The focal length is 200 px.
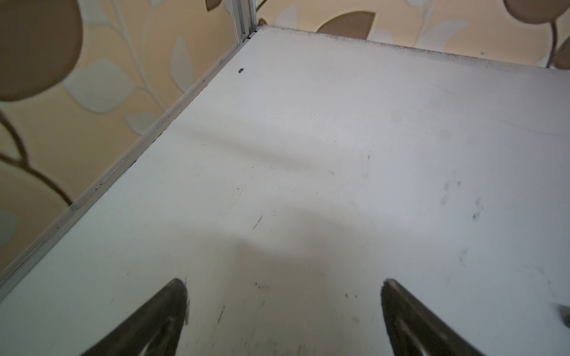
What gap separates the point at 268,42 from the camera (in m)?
0.339

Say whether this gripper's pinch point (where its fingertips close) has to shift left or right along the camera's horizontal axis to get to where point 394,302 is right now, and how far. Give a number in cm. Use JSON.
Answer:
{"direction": "right", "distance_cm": 4.7}

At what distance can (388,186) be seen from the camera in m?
0.182

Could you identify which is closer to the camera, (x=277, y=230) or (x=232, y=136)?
(x=277, y=230)

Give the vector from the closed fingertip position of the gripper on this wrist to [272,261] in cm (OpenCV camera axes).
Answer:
(-0.8, 0.8, 5.5)

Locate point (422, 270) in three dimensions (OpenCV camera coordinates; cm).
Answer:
(10.0, 6.3, 14.4)

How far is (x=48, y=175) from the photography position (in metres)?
0.201

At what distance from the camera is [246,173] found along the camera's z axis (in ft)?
0.633

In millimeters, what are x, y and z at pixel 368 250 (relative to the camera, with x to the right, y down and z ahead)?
(64, 53, 152)

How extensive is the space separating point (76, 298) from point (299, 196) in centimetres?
17.5

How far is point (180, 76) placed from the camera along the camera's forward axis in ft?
1.047

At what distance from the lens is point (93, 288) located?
0.464ft

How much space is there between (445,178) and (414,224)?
0.061 metres

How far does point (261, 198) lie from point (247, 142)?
6.7 centimetres

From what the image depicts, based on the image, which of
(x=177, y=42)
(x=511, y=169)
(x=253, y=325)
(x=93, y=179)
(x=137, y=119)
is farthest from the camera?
(x=177, y=42)

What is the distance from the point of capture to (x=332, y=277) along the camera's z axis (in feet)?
0.469

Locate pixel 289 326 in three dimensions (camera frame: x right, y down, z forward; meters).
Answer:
(0.003, 0.090, 0.128)

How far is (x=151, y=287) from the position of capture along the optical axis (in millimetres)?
141

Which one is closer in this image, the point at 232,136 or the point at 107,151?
the point at 232,136

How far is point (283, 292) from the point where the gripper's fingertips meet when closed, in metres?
0.050

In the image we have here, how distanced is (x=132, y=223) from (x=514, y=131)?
0.395 metres

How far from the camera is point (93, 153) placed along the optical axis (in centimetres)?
23.3

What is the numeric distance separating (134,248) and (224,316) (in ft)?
0.290

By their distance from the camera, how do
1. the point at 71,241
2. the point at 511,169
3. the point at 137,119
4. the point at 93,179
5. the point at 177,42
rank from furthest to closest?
the point at 177,42 > the point at 137,119 > the point at 93,179 > the point at 511,169 > the point at 71,241

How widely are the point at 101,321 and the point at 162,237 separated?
0.186 ft

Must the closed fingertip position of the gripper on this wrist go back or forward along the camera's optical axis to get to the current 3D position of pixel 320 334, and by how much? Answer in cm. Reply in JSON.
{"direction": "forward", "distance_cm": 3.1}

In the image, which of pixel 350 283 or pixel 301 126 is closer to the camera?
pixel 350 283
